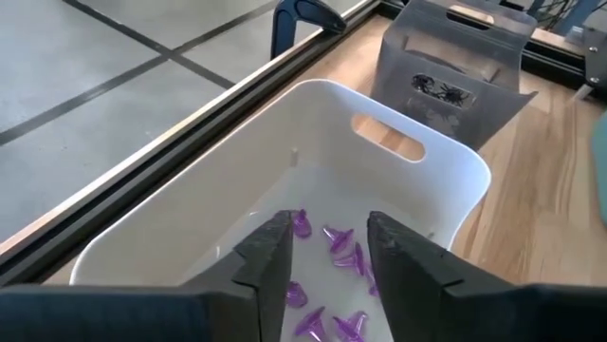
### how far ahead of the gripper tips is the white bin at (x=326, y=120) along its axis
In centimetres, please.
about 14.1 centimetres

